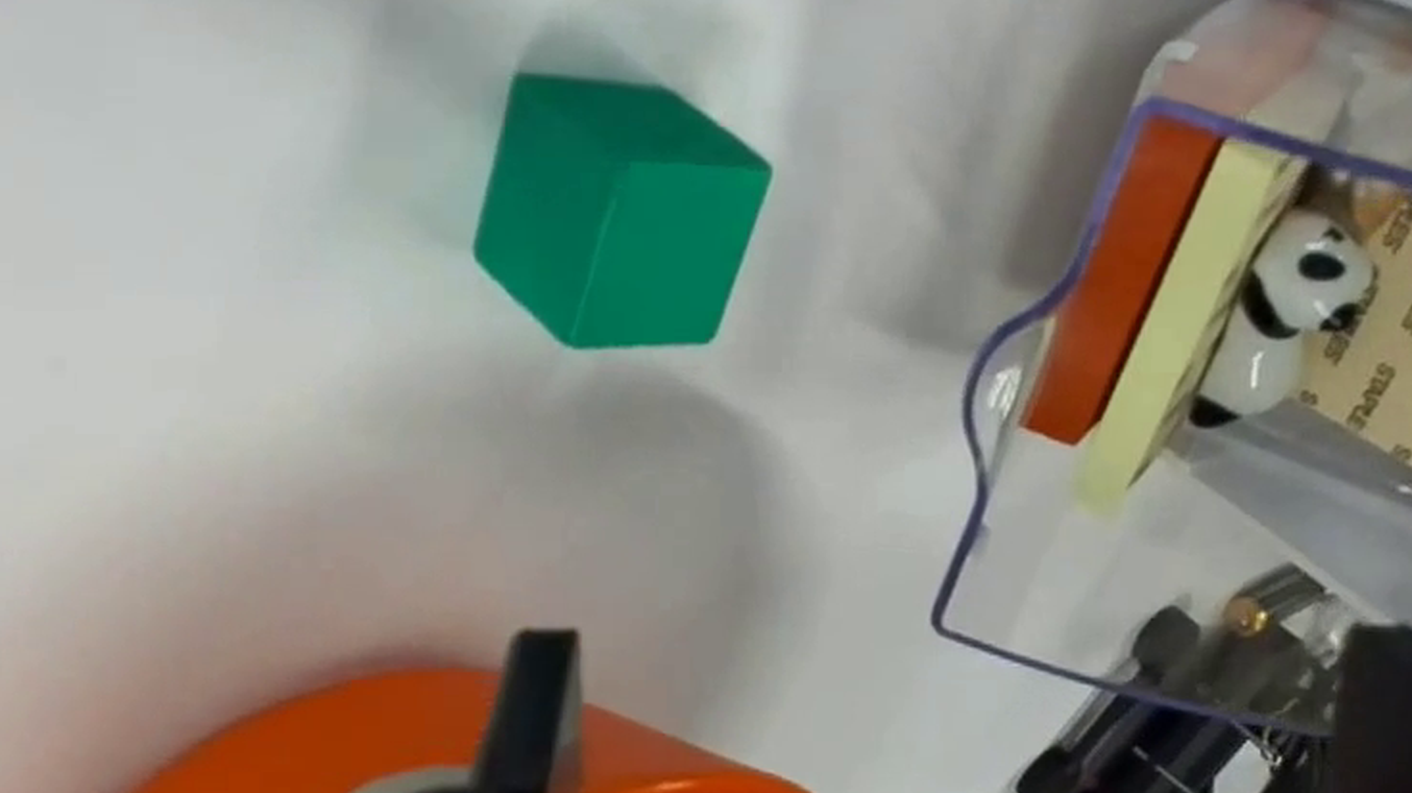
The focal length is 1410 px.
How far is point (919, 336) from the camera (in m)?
0.30
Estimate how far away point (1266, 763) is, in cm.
63.7
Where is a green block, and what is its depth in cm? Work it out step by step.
Position in the image: (632, 221)
Endpoints: (485, 184), (746, 249)
Size in the image = √((746 − 485)² + (249 − 184)²) = 269 px
Physical size ≈ 4.0 cm
Depth = focal length × physical size ÷ size in the image = 1410 × 4.0 ÷ 269 = 21.0 cm
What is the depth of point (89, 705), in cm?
22.9
